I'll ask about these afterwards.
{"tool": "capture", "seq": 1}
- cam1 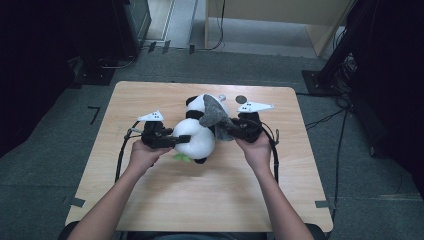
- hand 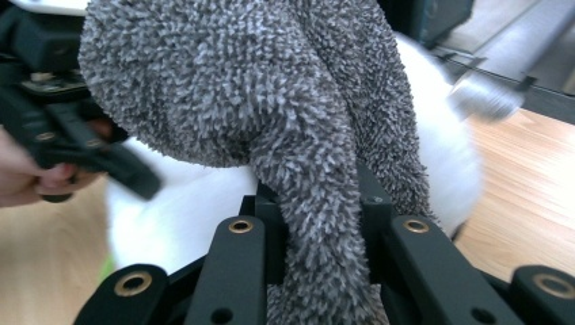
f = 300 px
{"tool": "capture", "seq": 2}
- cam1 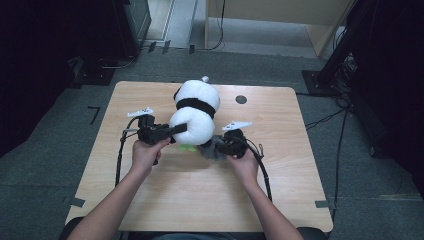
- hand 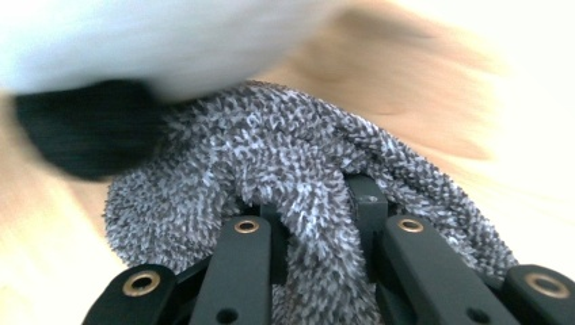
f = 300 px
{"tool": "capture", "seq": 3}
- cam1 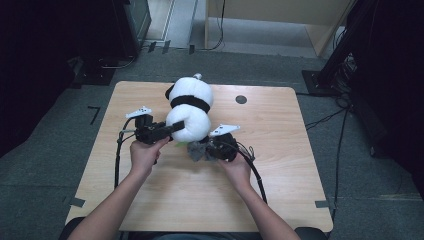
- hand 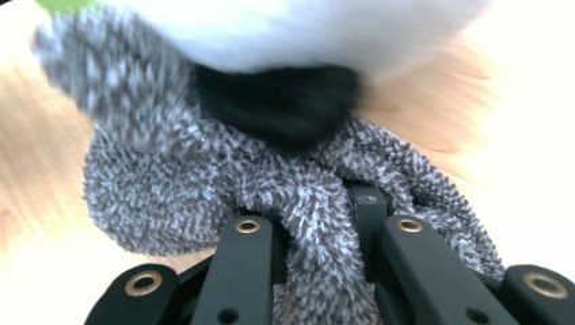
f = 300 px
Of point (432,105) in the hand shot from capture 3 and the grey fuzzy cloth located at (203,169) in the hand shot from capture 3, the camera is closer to the grey fuzzy cloth located at (203,169) in the hand shot from capture 3.
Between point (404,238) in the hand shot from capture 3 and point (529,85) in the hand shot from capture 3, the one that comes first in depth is point (404,238) in the hand shot from capture 3.
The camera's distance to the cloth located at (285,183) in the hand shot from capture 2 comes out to 80 mm.
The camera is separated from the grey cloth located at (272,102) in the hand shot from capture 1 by 74 mm.
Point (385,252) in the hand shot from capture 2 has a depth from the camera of 71 mm.
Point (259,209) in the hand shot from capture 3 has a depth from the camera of 85 mm.
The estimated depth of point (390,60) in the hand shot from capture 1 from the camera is 99 mm.
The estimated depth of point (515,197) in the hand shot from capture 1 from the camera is 261 mm.
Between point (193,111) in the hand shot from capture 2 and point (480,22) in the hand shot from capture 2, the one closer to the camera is point (193,111) in the hand shot from capture 2.
